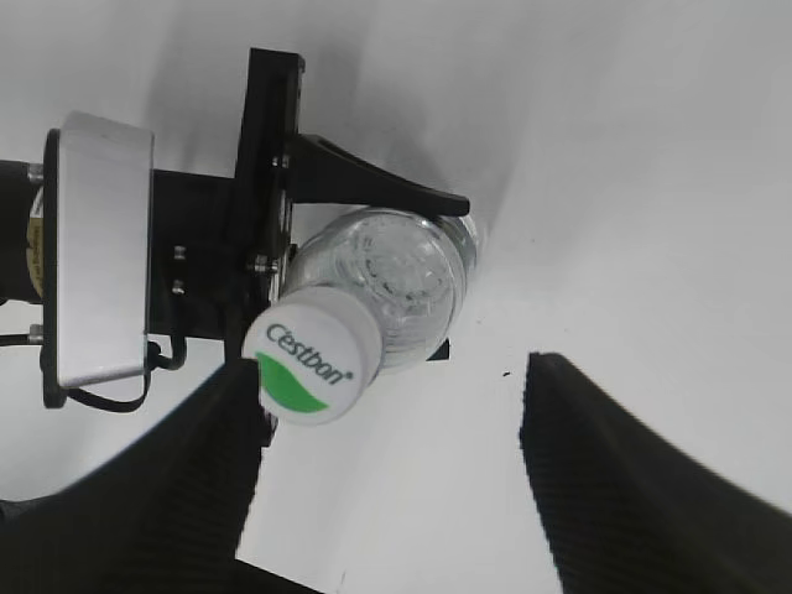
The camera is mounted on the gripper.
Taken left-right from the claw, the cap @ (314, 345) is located 0.017 metres left.
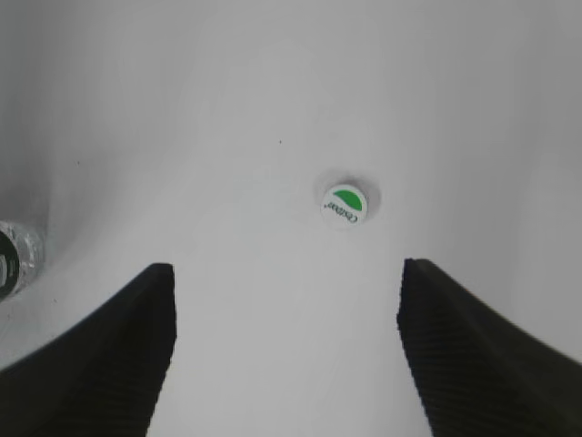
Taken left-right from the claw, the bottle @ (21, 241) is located 0.191 metres left.
